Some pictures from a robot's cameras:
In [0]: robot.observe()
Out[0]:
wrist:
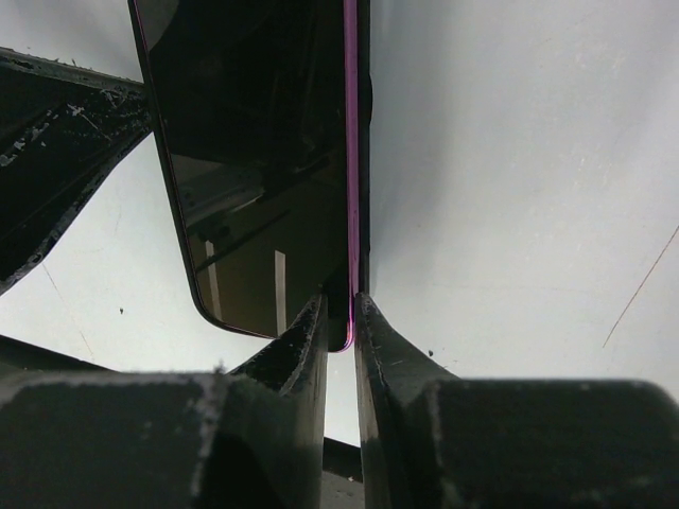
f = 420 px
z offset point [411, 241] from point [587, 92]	3.4 cm
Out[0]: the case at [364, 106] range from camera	12.8 cm
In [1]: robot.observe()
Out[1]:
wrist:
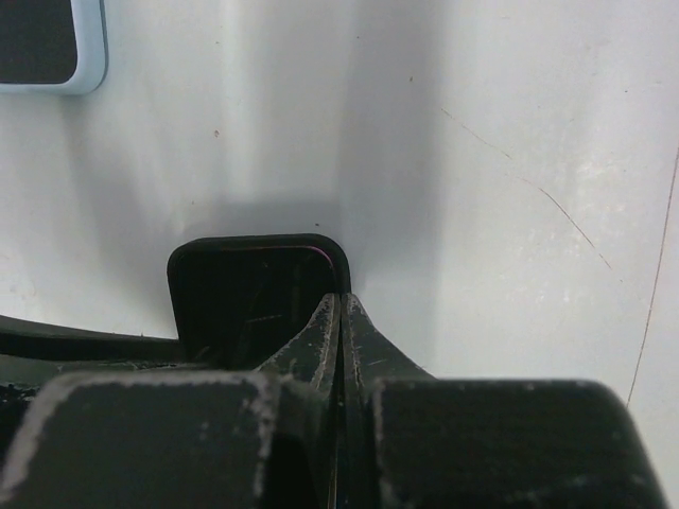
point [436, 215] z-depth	14.5 cm
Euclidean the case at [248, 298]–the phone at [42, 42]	12.7 cm
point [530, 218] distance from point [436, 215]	3.1 cm
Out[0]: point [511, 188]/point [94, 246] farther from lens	point [94, 246]
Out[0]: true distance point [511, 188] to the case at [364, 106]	5.3 cm
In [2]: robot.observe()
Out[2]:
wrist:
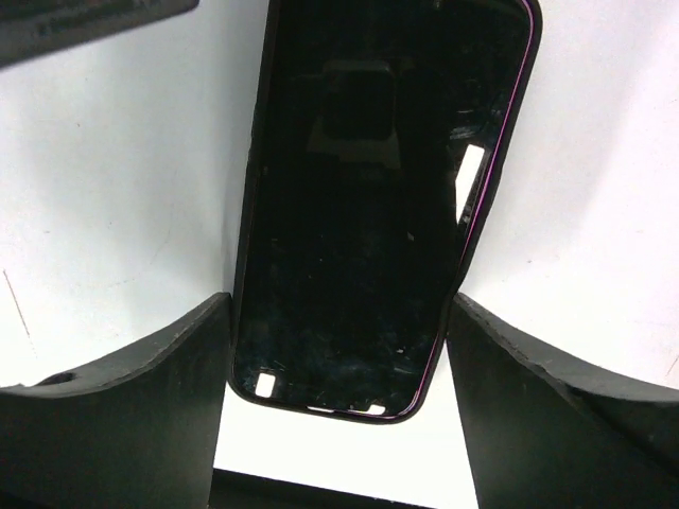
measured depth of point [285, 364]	15.8 cm
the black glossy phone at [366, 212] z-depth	13.7 cm
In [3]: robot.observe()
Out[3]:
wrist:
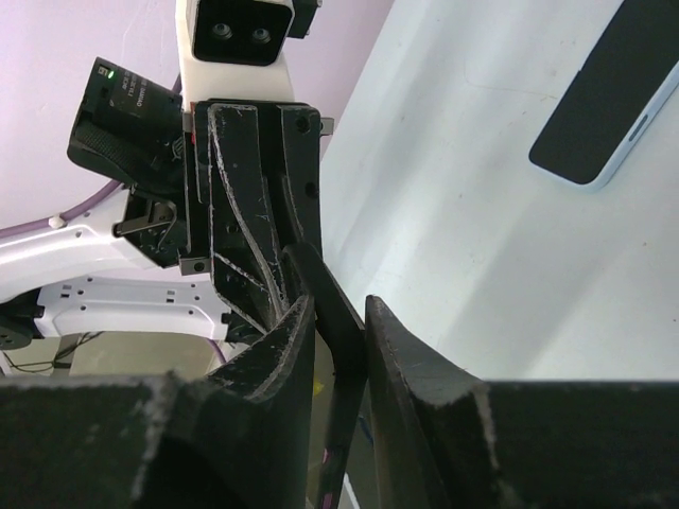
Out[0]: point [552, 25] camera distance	11.1 cm
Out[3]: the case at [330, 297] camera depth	15.0 cm
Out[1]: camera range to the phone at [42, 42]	15.9 cm
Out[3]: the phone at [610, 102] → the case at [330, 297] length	28.6 cm
